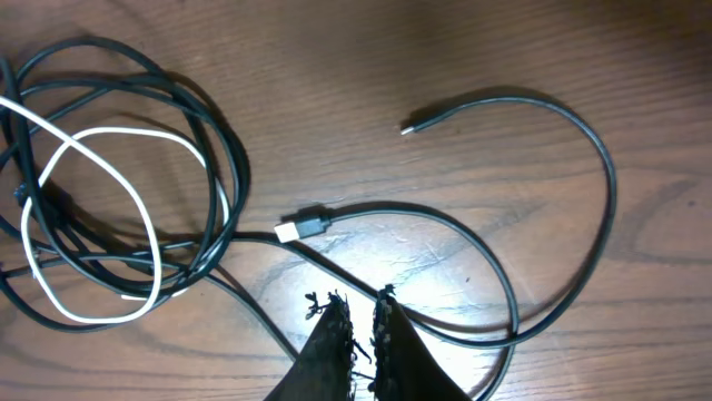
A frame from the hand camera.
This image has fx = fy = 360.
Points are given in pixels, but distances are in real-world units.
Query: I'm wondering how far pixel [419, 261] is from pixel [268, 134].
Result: Approx. 12.3cm.
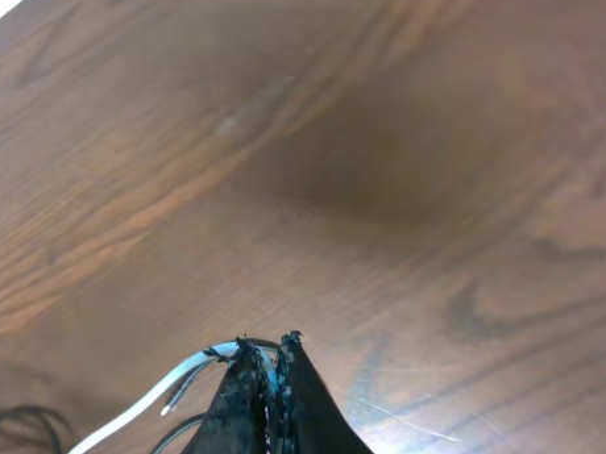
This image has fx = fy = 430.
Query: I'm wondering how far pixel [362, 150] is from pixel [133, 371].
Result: Approx. 26.2cm.
